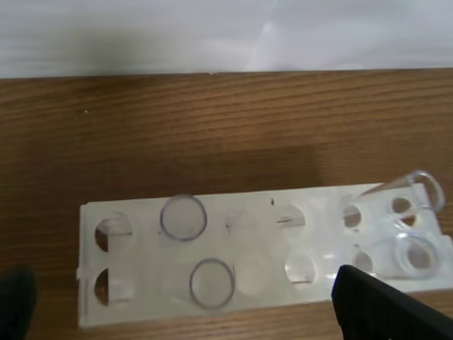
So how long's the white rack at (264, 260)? I make the white rack at (264, 260) about 18.4 cm.
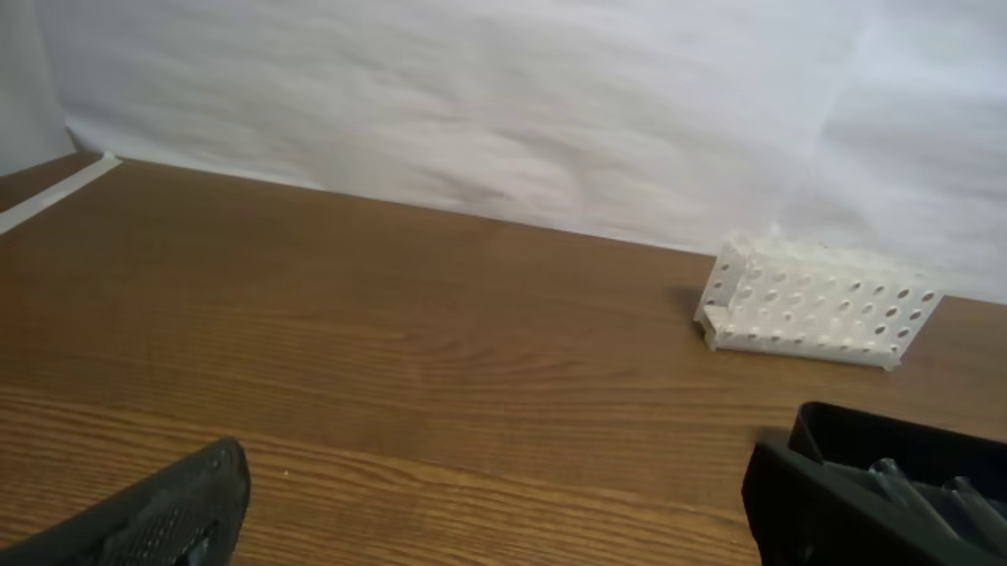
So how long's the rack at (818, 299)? I make the rack at (818, 299) about 19.0 cm.
